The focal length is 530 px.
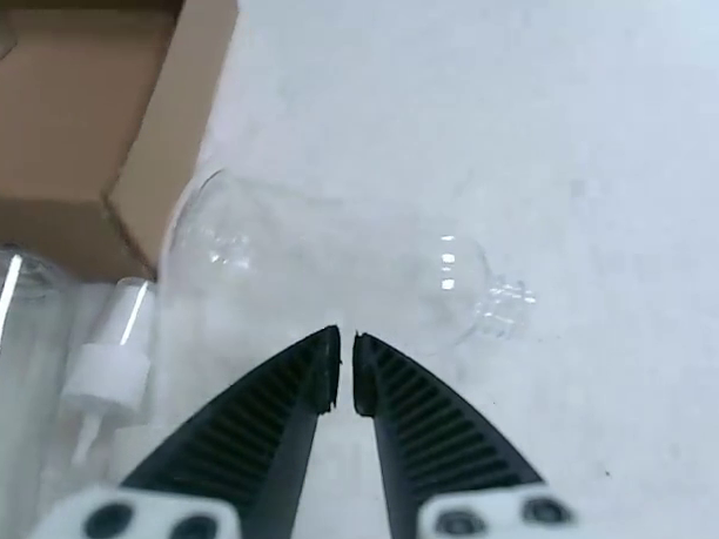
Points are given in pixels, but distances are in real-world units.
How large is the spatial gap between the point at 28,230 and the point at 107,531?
13.5 cm

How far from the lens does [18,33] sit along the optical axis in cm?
27.6

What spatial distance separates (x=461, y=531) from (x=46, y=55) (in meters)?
0.296

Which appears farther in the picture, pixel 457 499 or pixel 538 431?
pixel 538 431

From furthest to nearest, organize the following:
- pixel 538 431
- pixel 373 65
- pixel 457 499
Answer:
pixel 373 65 → pixel 538 431 → pixel 457 499

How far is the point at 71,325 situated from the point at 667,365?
0.683ft

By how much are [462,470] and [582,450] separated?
10.0 cm

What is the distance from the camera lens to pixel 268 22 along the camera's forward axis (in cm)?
26.6

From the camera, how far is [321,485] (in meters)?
0.165

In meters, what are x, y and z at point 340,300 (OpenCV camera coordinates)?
(-0.007, 0.011, 0.196)

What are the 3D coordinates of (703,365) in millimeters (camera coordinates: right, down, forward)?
(118, 33, 180)

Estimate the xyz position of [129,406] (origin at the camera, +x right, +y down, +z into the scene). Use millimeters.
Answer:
(-72, 43, 169)

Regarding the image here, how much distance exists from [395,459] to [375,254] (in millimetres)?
118

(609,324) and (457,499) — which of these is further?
(609,324)

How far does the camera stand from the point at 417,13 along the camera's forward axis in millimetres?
269

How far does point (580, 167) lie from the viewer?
220 millimetres

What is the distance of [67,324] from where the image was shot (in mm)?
190

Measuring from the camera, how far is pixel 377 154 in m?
0.226

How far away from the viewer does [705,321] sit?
0.188 meters

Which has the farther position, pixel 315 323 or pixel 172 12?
pixel 172 12

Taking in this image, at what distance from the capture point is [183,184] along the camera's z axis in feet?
0.708

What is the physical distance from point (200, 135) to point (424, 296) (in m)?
0.120

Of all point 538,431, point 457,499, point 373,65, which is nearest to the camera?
point 457,499
